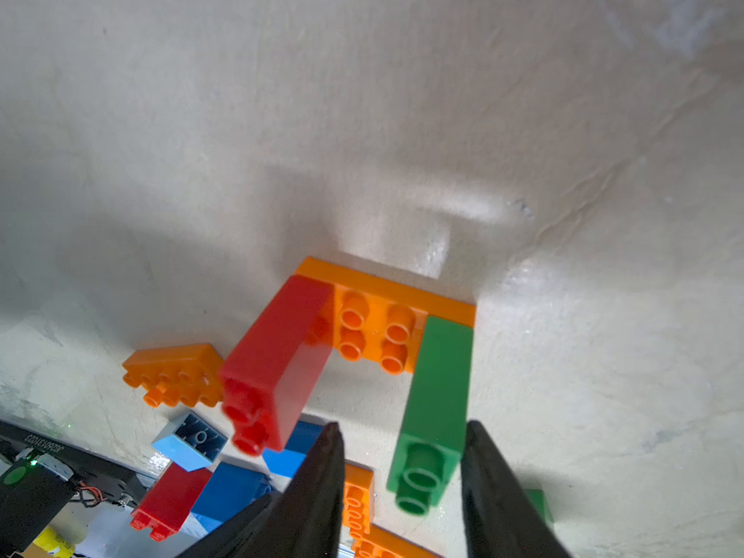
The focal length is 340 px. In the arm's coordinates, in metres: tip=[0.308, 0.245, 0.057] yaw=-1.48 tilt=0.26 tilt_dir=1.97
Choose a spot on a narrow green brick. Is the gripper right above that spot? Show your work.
Narrow green brick: pixel (430, 448)
Where the gripper would land: (404, 447)
Gap right in the image ≈ 0.008 m
Gap up in the image ≈ 0.010 m
Image right, in the arm's axes = (cos(yaw), sin(yaw)) = (cos(-1.48), sin(-1.48)) = (0.091, -0.996)
Image up, in the arm's axes = (-sin(yaw), cos(yaw)) = (0.996, 0.091)
Move = gap right × image right + gap up × image up = 0.008 × (0.091, -0.996) + 0.010 × (0.996, 0.091) = (0.011, -0.007) m
Goal = tip + move = (0.308, 0.245) + (0.011, -0.007) = (0.319, 0.238) m
Distance to move = √(0.011² + (-0.007)²) = 0.013 m
Lined up (within 0.02 m)? 0.013 < 0.02, so yes
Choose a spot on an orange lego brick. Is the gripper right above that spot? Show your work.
Orange lego brick: pixel (175, 372)
Where the gripper would land: (404, 447)
Gap right in the image ≈ -0.132 m
Gap up in the image ≈ -0.047 m (measured in the arm's xy plane; from this camera angle, the point appears above the landing spot)
Image right, in the arm's axes = (cos(yaw), sin(yaw)) = (cos(-1.48), sin(-1.48)) = (0.091, -0.996)
Image up, in the arm's axes = (-sin(yaw), cos(yaw)) = (0.996, 0.091)
Move = gap right × image right + gap up × image up = -0.132 × (0.091, -0.996) + (-0.047) × (0.996, 0.091) = (-0.059, 0.127) m
Goal = tip + move = (0.308, 0.245) + (-0.059, 0.127) = (0.249, 0.372) m
Distance to move = √((-0.059)² + 0.127²) = 0.140 m
Lined up (within 0.02 m)? 0.140 ≥ 0.02, so no
